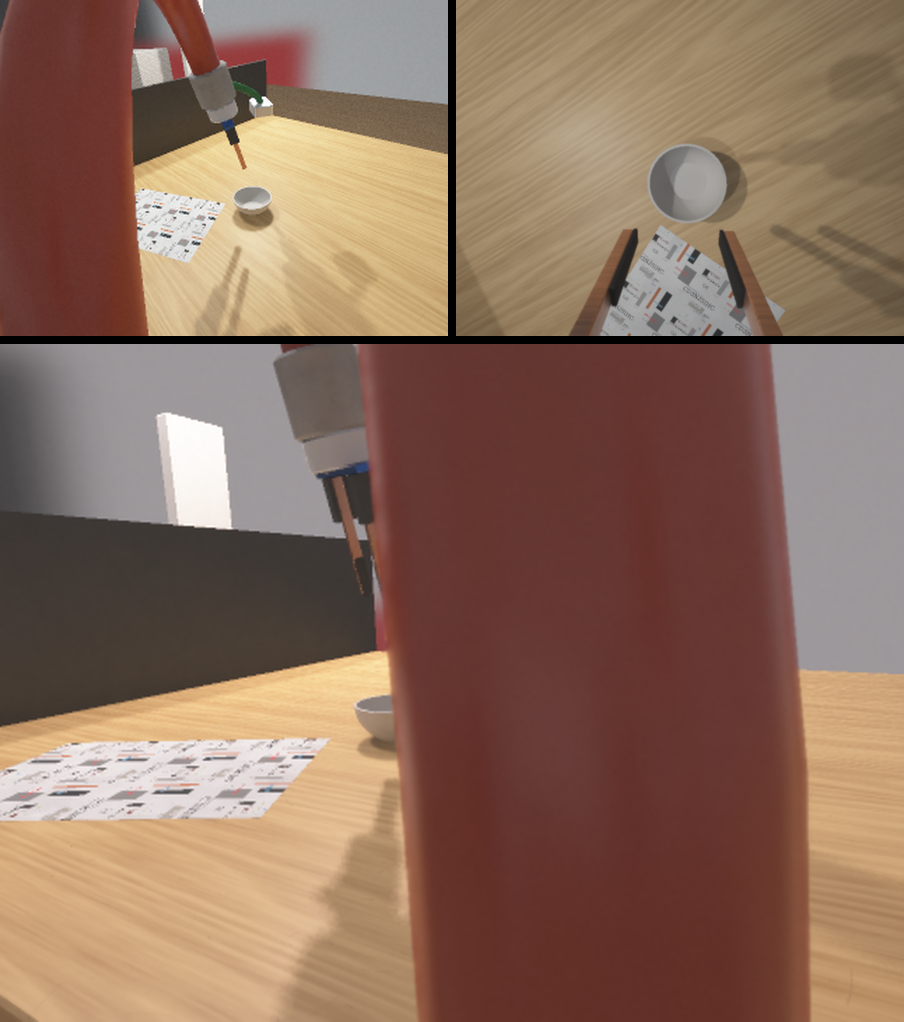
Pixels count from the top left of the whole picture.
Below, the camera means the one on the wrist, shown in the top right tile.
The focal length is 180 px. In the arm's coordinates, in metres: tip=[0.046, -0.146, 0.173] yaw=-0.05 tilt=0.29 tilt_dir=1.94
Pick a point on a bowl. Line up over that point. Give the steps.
Bowl: pixel (687, 183)
Where the gripper would land: (691, 196)
Offset right in the image ≈ -0.006 m
Offset up in the image ≈ 0.019 m
Image right, in the arm's axes = (cos(yaw), sin(yaw)) = (cos(-0.05), sin(-0.05)) = (0.999, -0.050)
Image up, in the arm's axes = (-sin(yaw), cos(yaw)) = (0.050, 0.999)
Move = offset right × image right + offset up × image up = -0.006 × (0.999, -0.050) + 0.019 × (0.050, 0.999) = (-0.005, 0.019) m
Target = tip + move = (0.046, -0.146) + (-0.005, 0.019) = (0.041, -0.127) m
Length of the move = √((-0.005)² + 0.019²) = 0.01965 m
Lined up already (within 0.02 m)? 0.01965 < 0.02, so yes
